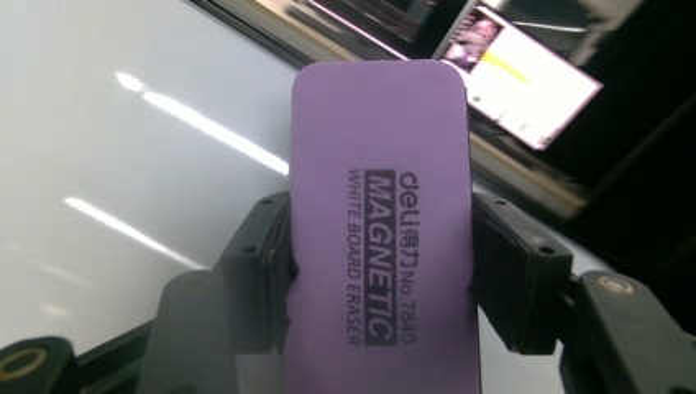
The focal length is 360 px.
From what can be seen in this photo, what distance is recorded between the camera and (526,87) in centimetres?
147.8

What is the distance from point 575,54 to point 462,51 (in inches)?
18.47

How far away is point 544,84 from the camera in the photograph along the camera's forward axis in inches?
57.24

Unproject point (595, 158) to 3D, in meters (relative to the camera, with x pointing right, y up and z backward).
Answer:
(1.188, 0.183, -1.700)

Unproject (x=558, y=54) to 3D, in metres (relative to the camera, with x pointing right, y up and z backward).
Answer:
(0.848, 0.568, -1.421)

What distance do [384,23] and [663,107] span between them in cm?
127.0

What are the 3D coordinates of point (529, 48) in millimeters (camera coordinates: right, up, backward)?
(727, 593, -1418)

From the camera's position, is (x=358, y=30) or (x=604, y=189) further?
(x=358, y=30)

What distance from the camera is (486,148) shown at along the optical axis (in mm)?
1394

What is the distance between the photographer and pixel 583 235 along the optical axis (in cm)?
107.9

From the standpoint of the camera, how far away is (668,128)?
2.958 feet

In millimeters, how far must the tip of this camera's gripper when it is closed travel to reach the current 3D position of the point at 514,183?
1324

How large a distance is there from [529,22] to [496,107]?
355mm

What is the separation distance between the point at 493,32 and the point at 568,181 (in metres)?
0.753

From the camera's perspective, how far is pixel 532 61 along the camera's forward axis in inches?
56.42

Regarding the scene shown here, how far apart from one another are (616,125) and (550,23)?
22.89 inches

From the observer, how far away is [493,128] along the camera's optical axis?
157.7 cm

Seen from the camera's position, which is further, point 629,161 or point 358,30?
point 358,30

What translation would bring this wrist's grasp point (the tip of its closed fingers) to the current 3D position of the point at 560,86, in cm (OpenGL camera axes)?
(85.7, 45.5, -132.8)

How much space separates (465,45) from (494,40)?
0.376ft

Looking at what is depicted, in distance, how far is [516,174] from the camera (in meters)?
1.330

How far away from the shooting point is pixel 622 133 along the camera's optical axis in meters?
1.630

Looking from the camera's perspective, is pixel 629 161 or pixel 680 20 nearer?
pixel 629 161
